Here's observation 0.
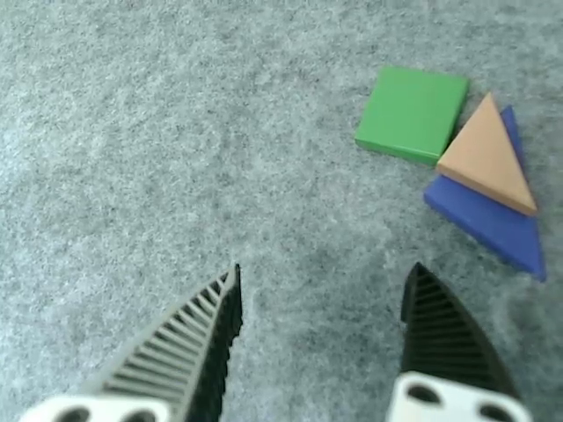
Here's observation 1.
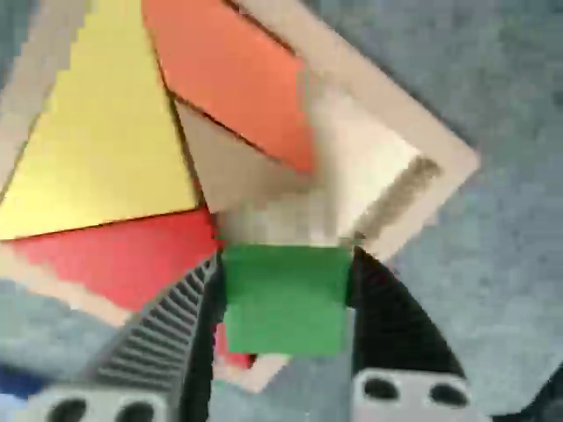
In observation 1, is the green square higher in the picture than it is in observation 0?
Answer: no
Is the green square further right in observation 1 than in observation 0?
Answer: no
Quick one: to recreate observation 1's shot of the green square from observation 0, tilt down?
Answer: no
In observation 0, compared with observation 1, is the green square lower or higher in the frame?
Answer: higher
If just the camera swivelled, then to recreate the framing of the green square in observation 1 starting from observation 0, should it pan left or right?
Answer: right
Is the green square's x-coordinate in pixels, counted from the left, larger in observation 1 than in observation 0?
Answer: no
